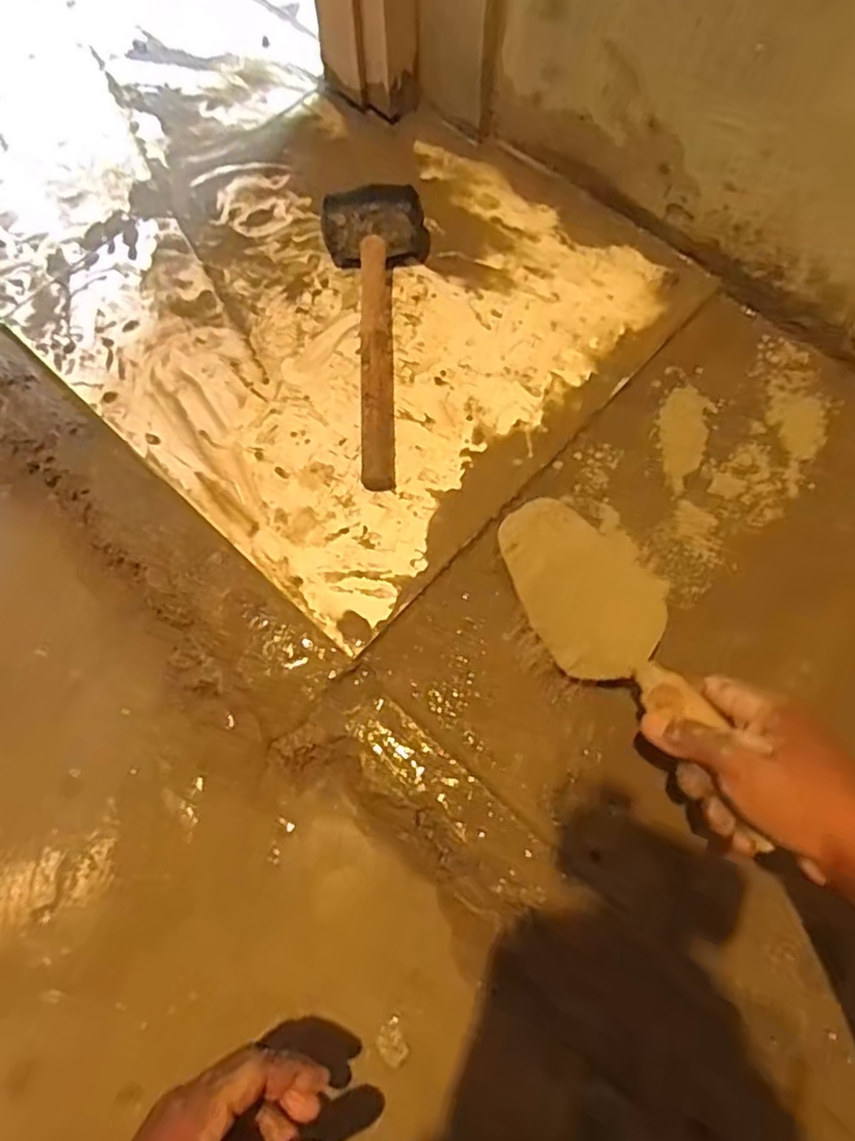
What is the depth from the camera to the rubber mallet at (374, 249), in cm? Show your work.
Edges: (345, 191), (393, 490)
Actual size across the line of sight ≈ 27.5 cm
Size in the image = √((393 − 345)² + (490 − 191)²) = 303 px
Focal length ≈ 650 px
Depth = focal length × actual size ÷ size in the image = 650 × 27.5 ÷ 303 = 59.0 cm
